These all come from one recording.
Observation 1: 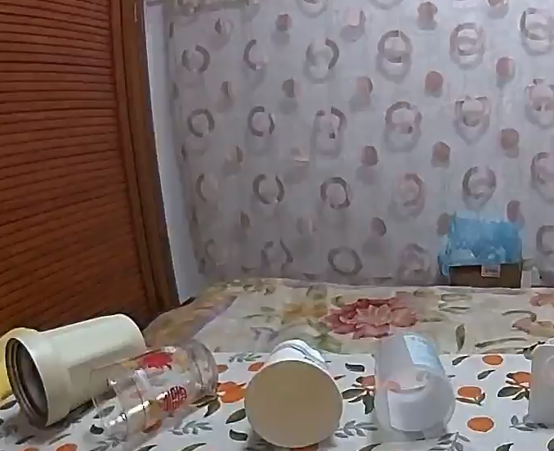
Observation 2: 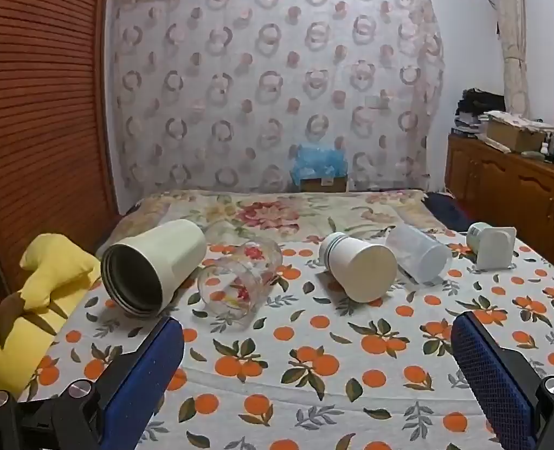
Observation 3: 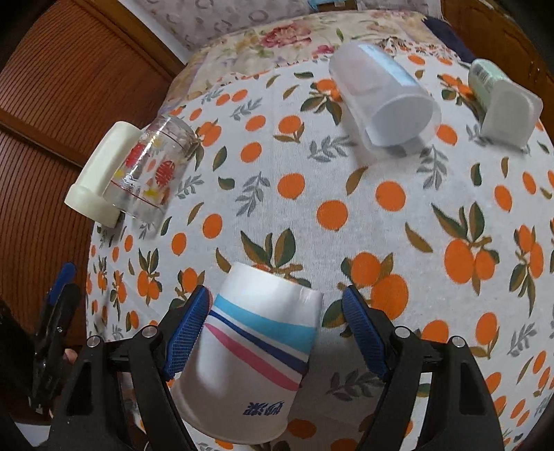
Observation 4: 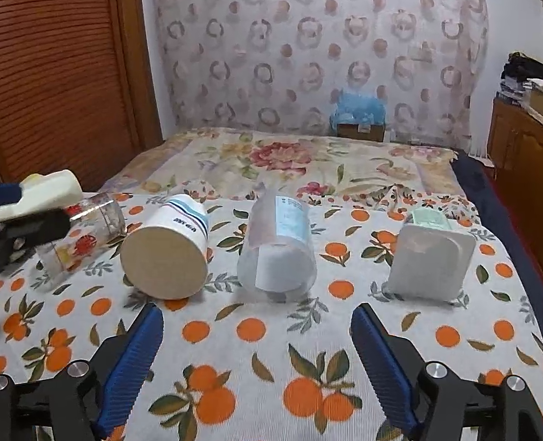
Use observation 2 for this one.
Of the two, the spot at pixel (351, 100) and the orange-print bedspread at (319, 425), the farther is the spot at pixel (351, 100).
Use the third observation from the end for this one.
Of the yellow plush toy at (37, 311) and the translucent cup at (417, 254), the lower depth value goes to the translucent cup.
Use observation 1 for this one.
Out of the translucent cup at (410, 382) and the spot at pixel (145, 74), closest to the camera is the translucent cup at (410, 382).
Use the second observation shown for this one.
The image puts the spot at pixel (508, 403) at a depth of 0.06 metres.
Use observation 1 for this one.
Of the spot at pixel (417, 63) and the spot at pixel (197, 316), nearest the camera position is the spot at pixel (197, 316).
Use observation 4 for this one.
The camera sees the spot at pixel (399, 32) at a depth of 1.54 metres.
